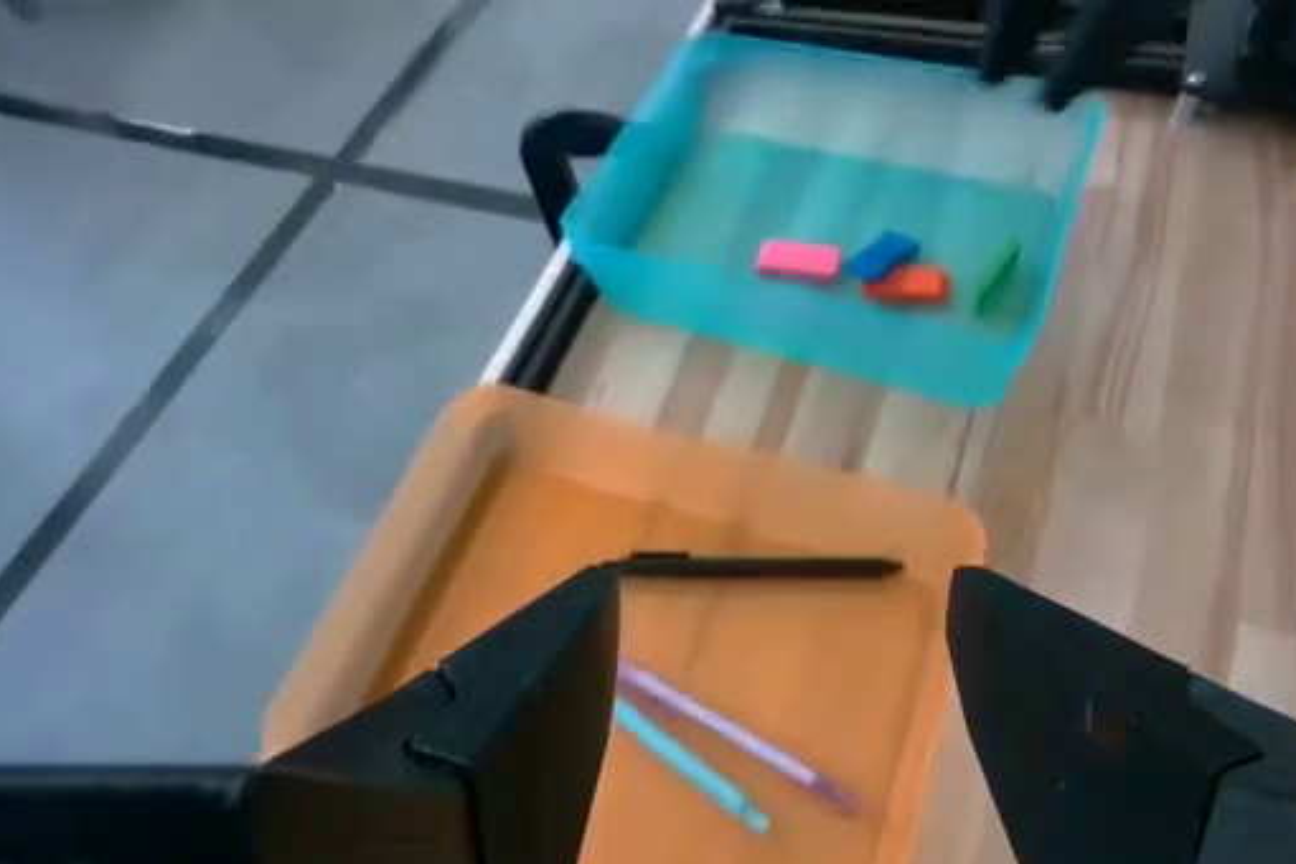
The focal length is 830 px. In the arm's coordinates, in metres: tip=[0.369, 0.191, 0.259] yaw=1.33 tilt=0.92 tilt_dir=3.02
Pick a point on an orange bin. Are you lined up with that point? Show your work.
Orange bin: at (547, 486)
Where the gripper would land if lowered vertically: (850, 858)
Gap right in the picture ≈ -0.148 m
Gap up in the picture ≈ 0.183 m
Picture right, in the arm's axes = (cos(yaw), sin(yaw)) = (cos(1.33), sin(1.33)) = (0.238, 0.971)
Picture up, in the arm's axes = (-sin(yaw), cos(yaw)) = (-0.971, 0.238)
Move = gap right × picture right + gap up × picture up = -0.148 × (0.238, 0.971) + 0.183 × (-0.971, 0.238) = (-0.213, -0.100) m
New position = tip + move = (0.369, 0.191) + (-0.213, -0.100) = (0.156, 0.091) m
Length of the move = √((-0.213)² + (-0.100)²) = 0.235 m
Lined up (within 0.02 m)? 0.235 ≥ 0.02, so no
